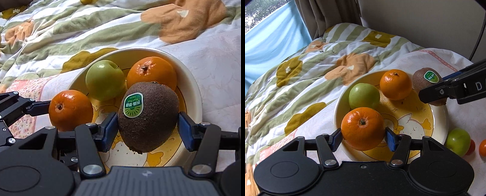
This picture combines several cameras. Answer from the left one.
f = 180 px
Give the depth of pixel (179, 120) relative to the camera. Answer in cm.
Approximately 12.8 centimeters.
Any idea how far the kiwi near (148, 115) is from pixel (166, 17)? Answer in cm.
51.4 centimeters or so.
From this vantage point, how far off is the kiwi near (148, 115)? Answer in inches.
About 4.9 inches from the camera.
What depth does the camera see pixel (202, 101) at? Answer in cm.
Depth: 22.2 centimeters.
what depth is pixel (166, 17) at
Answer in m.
Looks like 0.544 meters.
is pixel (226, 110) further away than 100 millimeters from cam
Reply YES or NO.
YES
